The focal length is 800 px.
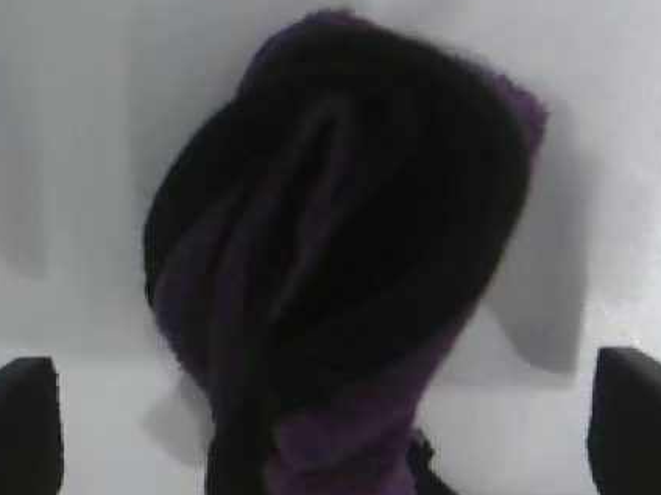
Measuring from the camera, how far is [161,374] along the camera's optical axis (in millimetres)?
152

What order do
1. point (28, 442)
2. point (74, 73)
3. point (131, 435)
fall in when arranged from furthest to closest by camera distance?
point (131, 435) → point (74, 73) → point (28, 442)

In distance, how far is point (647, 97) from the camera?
120 millimetres

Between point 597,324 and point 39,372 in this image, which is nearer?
point 39,372

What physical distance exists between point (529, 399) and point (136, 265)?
0.074m

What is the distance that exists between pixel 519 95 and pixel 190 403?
0.273ft

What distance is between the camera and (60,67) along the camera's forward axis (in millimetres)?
131

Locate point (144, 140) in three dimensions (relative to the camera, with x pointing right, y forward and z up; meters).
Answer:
(-0.032, 0.134, 0.018)

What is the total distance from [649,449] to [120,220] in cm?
9.0

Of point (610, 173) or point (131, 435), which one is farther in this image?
point (131, 435)

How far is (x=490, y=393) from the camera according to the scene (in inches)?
5.67

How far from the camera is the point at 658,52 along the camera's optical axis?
117 mm

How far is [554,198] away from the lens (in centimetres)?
12.8

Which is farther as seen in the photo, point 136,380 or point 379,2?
point 136,380

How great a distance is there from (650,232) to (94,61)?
0.308 ft

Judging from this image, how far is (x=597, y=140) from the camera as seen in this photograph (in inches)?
4.87

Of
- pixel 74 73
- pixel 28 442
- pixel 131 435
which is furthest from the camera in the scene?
pixel 131 435

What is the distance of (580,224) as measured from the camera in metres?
0.130

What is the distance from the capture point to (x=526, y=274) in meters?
0.134

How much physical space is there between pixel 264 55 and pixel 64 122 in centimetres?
3.8

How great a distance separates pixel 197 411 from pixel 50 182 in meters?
0.051

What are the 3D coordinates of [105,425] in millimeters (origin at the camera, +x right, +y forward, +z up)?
(-44, 158, -35)

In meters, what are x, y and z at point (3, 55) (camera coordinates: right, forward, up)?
(-0.054, 0.131, 0.032)
